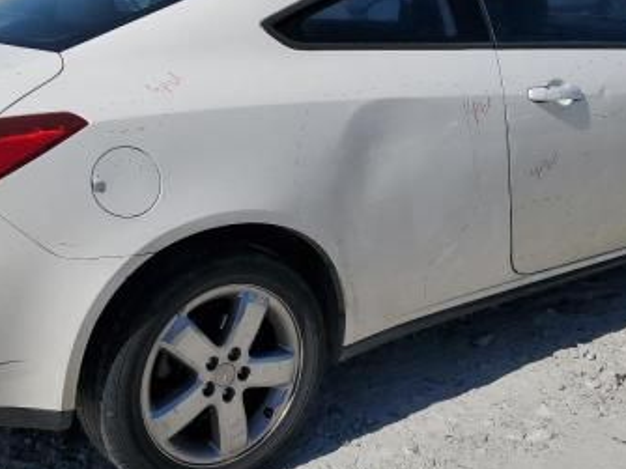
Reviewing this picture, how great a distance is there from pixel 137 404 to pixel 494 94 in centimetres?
146

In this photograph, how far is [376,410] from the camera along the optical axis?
3.22 meters

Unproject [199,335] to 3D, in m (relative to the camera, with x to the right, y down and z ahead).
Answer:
(-0.30, 0.27, 2.55)

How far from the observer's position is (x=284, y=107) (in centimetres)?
260

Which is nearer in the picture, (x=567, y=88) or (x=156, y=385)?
(x=156, y=385)

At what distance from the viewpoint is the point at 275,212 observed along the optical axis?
2.57 meters

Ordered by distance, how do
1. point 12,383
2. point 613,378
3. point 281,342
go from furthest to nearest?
point 613,378
point 281,342
point 12,383

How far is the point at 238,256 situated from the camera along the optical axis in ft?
8.34

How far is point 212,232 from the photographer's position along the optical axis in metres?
2.50

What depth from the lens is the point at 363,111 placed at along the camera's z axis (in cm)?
275

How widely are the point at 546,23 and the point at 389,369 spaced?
133cm

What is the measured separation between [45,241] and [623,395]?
206 cm

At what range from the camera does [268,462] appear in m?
2.82

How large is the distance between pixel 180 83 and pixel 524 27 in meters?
1.34

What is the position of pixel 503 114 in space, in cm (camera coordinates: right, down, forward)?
(60, -38, 307)

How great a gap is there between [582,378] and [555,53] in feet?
3.72

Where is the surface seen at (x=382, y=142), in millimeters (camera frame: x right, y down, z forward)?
(198, -263, 2791)

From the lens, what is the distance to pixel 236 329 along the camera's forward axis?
2.61 meters

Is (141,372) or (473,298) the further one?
(473,298)

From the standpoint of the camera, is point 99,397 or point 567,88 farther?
point 567,88

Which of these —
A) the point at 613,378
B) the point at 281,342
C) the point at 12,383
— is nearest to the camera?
the point at 12,383

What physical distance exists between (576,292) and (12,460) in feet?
8.18

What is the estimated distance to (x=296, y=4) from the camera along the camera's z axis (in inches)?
108
